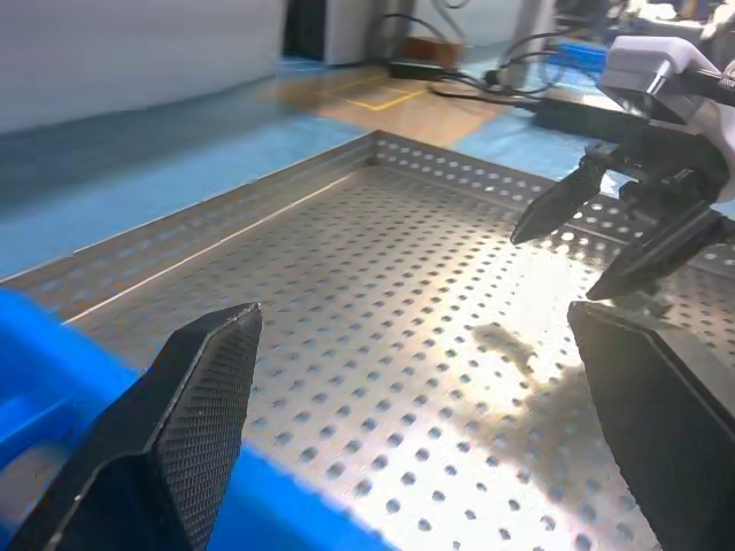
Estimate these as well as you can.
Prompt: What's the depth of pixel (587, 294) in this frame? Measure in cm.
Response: 27.8 cm

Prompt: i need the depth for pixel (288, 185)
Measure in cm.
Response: 39.5 cm

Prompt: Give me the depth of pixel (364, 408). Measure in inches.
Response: 8.9 in

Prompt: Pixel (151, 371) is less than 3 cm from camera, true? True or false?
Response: False

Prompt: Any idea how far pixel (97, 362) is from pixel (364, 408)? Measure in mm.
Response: 121 mm

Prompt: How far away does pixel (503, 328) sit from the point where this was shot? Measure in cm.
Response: 28.7 cm

